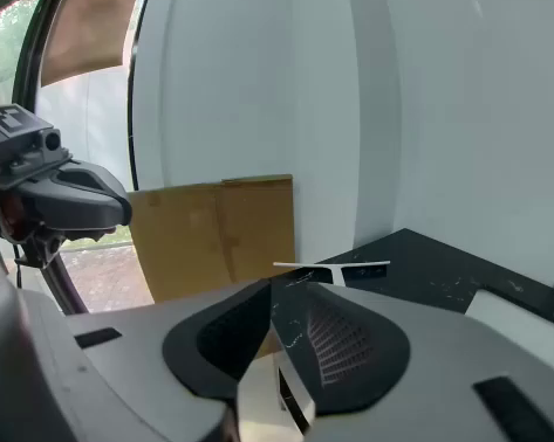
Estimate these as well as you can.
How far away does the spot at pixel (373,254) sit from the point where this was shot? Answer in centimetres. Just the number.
39.1
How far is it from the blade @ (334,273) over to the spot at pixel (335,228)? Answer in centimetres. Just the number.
25.8
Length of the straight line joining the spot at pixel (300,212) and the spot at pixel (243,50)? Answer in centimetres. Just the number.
68.9
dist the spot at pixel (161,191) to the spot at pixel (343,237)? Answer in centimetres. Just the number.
60.7
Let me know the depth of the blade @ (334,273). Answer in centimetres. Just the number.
31.0
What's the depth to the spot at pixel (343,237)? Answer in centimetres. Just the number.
51.5
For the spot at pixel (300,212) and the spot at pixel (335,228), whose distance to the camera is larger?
spot at pixel (300,212)
